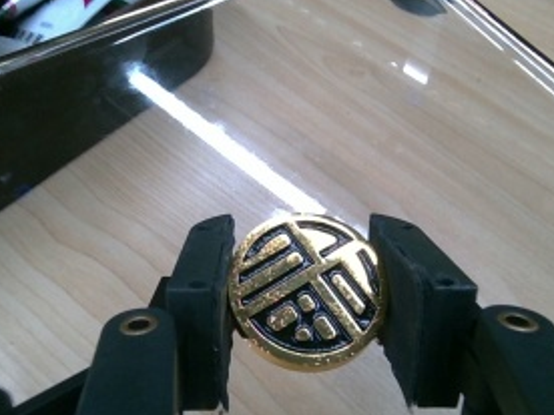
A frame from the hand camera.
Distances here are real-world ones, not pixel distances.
The Euclidean distance from the point at (5,221) to the point at (189,69) measures 12.8 centimeters.
The Euclidean distance from the point at (15,209) to the point at (35,139) measures 3.8 centimeters.
The Euclidean distance from the point at (486,233) to the point at (275,55) measures 16.1 centimeters.
The range from the camera to the point at (5,221) is 20.4 centimeters.
In this image, the depth of the point at (486,233) is roughly 22.4 centimeters.
Judging by eye, the point at (35,139) is 19.5 centimeters from the camera.
The offset in depth of the point at (189,69) relative to the point at (15,209) is 4.7 centimeters.
When the point at (275,55) and the point at (75,167) are compared by camera distance, the farther is the point at (275,55).
